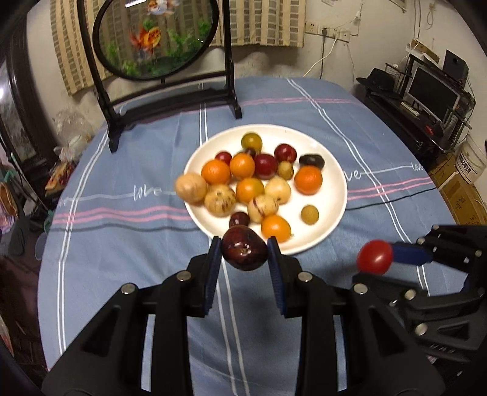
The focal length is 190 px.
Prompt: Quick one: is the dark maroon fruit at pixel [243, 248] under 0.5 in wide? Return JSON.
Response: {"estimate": false}

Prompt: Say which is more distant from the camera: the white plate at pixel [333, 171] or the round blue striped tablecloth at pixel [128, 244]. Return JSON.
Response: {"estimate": "white plate"}

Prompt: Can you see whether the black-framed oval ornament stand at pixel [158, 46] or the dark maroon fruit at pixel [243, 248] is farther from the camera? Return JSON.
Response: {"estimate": "black-framed oval ornament stand"}

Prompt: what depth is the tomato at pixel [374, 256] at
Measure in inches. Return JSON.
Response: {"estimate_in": 4.1}

